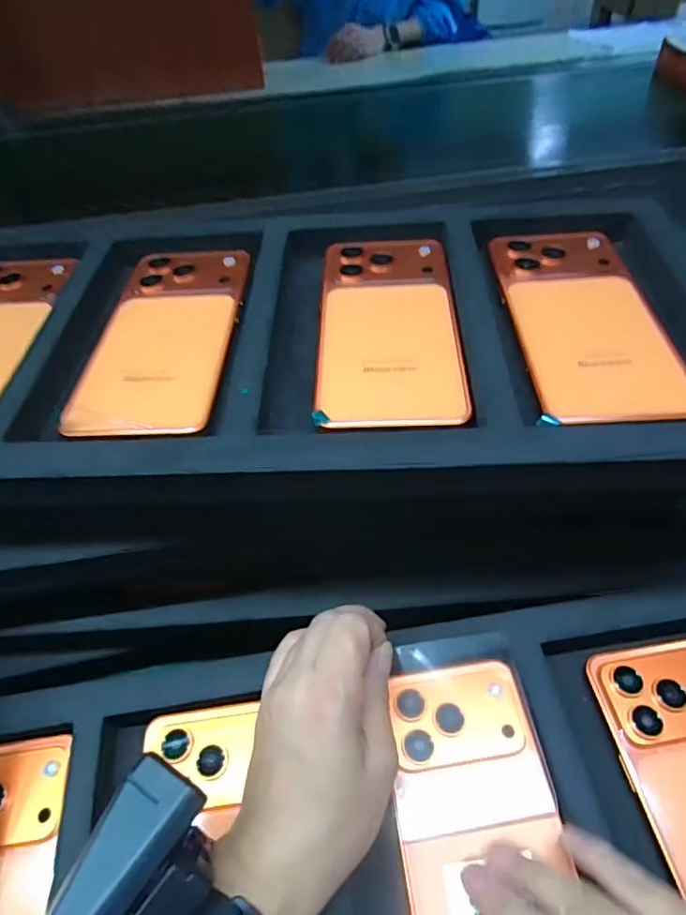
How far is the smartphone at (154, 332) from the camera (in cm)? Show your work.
Edges: (59, 433), (249, 255)
Real span across the view ~ 14.7 cm
Span in pixels = sqrt((249 - 59)**2 + (433 - 255)**2) = 260 px
Focal length ~ 560 px
Depth = focal length * real span / span in pixels = 560 * 14.7 / 260 = 31.7 cm
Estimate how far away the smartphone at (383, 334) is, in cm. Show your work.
Edges: (392, 240), (392, 427)
Real span across the view ~ 10.4 cm
Span in pixels = 427 - 240 = 187 px
Depth = focal length * real span / span in pixels = 560 * 10.4 / 187 = 31.1 cm
